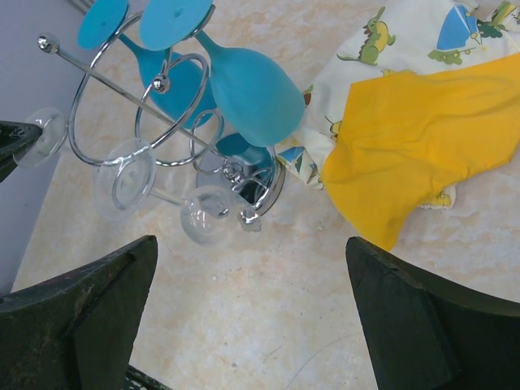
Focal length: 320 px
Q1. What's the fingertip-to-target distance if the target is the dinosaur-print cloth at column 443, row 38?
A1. 36.0cm

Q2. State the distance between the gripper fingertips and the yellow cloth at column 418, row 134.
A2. 29.2cm

